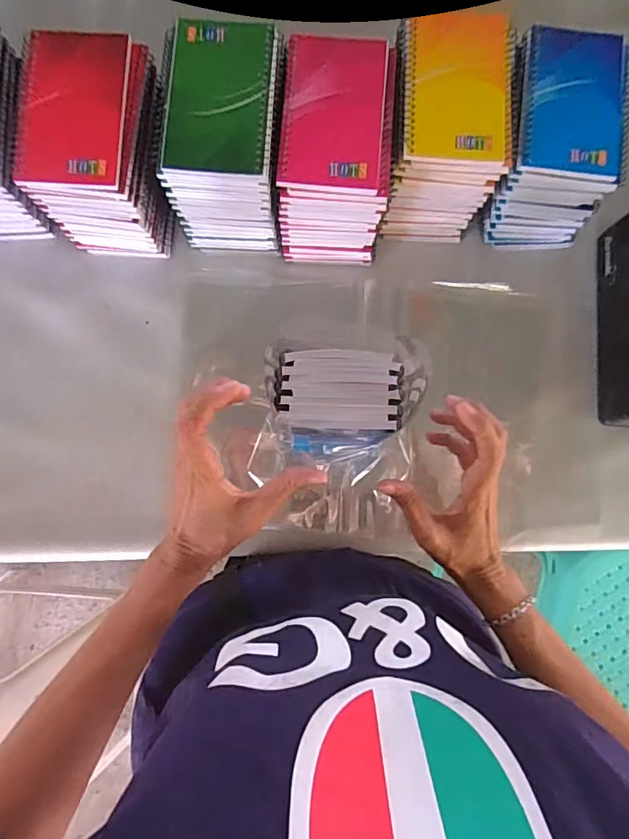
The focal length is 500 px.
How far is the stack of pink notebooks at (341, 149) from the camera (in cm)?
45.6
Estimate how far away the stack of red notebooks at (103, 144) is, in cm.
44.9
